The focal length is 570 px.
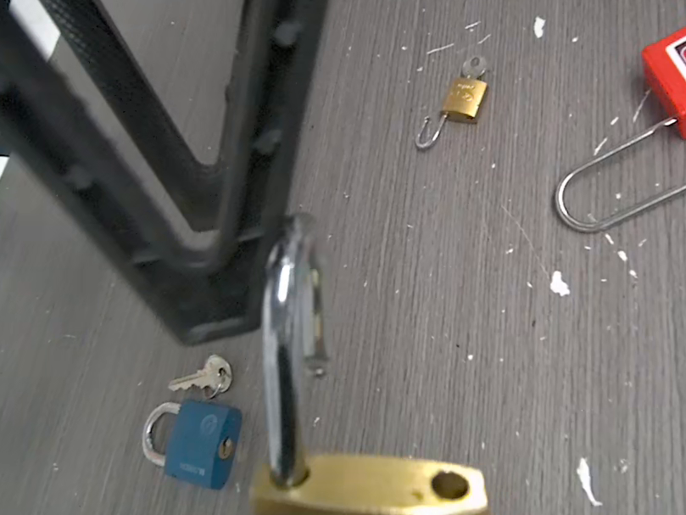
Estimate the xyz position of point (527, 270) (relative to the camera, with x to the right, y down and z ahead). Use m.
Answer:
(0.086, 0.005, 0.258)

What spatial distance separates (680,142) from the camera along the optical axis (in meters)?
0.243

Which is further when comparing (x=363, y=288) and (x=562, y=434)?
(x=363, y=288)

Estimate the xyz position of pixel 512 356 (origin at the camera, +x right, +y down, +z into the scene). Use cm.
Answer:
(7.5, 4.0, 24.9)

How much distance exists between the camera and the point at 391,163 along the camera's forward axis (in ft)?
1.052

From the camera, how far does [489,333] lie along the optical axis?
25.8cm

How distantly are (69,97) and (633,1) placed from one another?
291 mm

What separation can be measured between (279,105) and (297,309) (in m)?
0.027

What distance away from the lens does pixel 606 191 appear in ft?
0.829

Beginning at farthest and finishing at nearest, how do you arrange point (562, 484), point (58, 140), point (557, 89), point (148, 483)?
point (148, 483) > point (557, 89) > point (562, 484) > point (58, 140)

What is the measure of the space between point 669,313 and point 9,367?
1.436 ft

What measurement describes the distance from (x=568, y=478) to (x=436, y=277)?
0.101 m

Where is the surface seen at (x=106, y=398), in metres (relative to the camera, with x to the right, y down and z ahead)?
(-0.149, 0.083, 0.371)

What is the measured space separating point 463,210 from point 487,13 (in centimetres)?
11.7

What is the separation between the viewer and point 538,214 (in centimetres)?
26.5

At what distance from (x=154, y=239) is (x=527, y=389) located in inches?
7.74

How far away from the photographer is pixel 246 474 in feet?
0.976

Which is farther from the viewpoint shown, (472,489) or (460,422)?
(460,422)

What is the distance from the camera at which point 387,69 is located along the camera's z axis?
346 mm

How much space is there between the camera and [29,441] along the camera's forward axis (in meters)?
0.395

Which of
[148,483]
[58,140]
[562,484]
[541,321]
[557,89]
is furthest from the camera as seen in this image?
[148,483]

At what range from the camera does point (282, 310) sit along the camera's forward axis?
0.262 feet

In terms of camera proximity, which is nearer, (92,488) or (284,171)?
(284,171)
